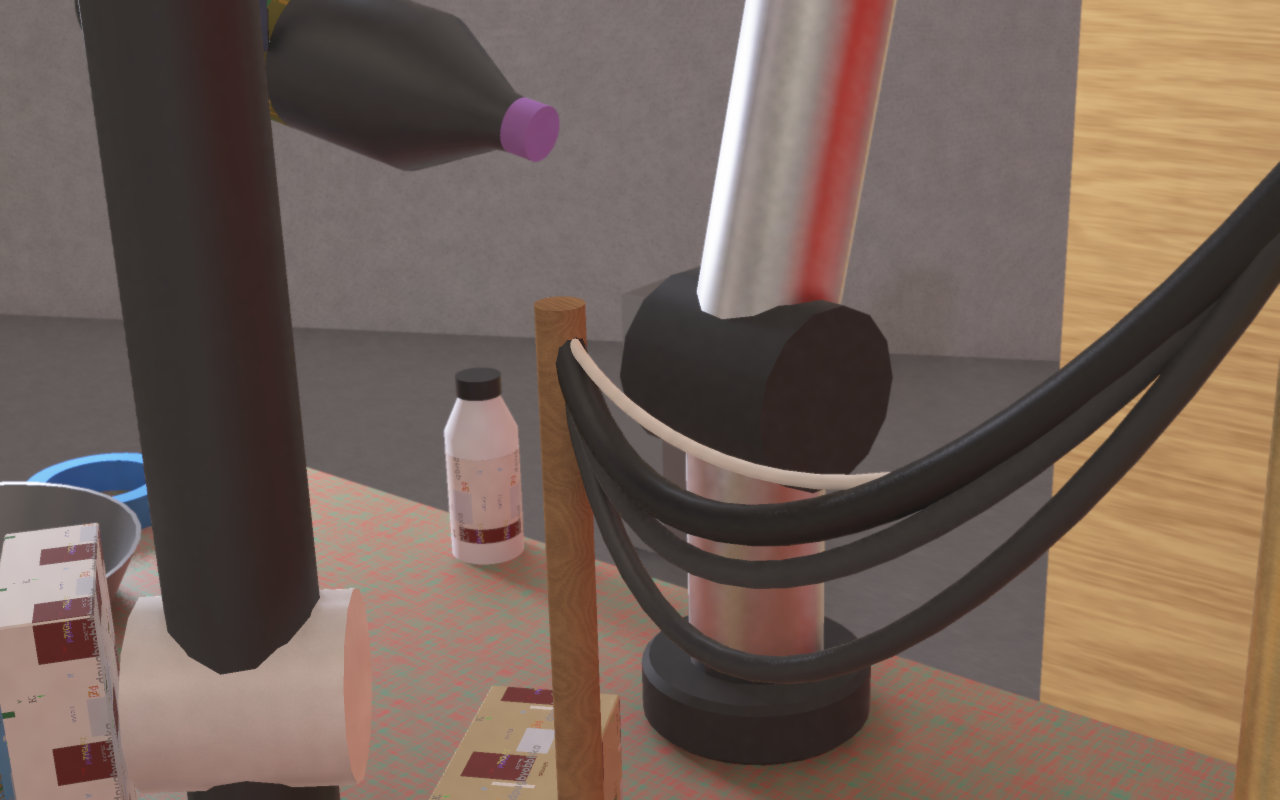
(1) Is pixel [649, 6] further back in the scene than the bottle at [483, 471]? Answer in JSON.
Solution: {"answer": true}
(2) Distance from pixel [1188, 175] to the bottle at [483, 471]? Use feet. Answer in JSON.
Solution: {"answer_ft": 4.0}
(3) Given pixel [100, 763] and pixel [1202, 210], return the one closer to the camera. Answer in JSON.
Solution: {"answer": "pixel [100, 763]"}
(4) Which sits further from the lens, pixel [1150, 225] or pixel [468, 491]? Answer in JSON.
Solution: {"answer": "pixel [1150, 225]"}
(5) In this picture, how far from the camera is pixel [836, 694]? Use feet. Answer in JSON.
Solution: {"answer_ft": 2.9}
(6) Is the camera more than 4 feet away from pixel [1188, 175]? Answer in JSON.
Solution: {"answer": true}
